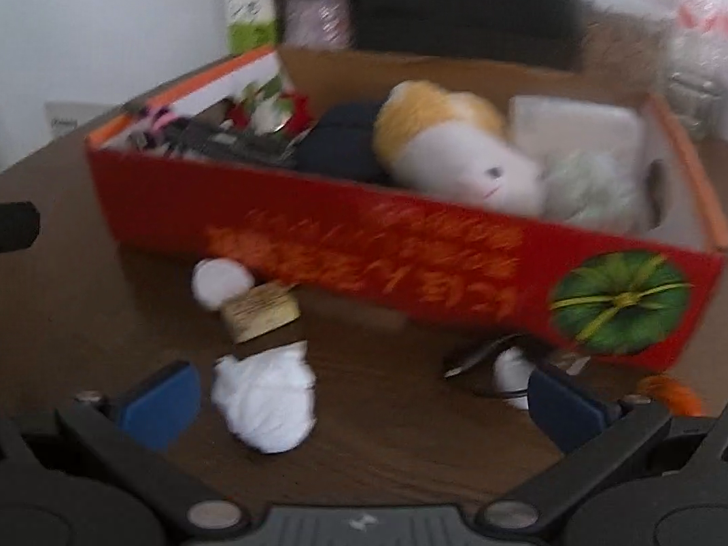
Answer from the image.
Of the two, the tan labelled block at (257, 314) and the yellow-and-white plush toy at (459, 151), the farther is the yellow-and-white plush toy.
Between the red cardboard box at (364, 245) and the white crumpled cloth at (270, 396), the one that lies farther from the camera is the red cardboard box.
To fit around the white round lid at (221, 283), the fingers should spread 30mm.
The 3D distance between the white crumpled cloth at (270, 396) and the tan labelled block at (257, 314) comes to 59mm.
